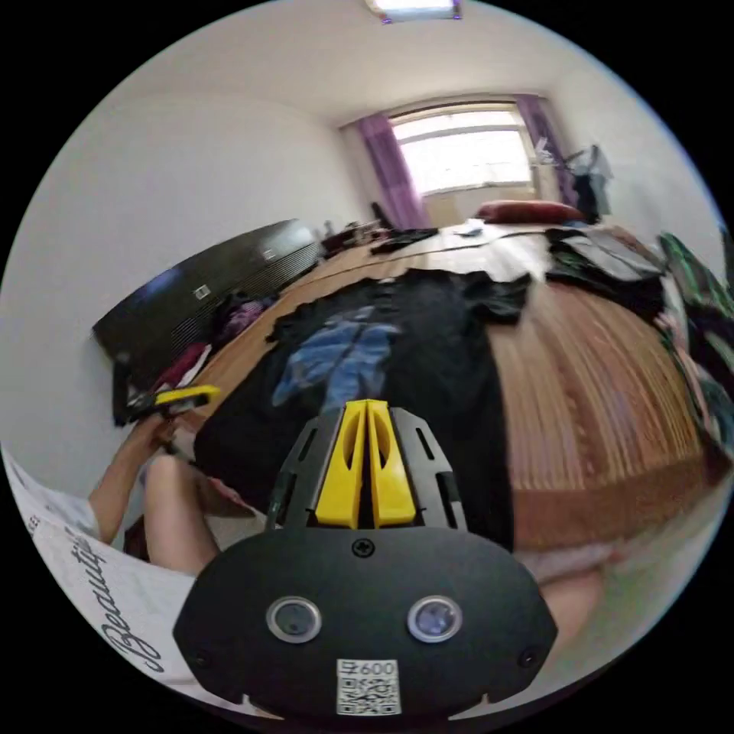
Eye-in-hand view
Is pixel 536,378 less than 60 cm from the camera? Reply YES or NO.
YES
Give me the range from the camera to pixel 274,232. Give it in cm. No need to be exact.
roughly 189 cm
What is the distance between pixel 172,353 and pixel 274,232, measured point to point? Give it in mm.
roughly 1618 mm
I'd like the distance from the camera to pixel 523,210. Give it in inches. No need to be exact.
roughly 41 in
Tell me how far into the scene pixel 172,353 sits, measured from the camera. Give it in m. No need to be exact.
roughly 1.13 m
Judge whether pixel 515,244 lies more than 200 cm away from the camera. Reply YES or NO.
NO
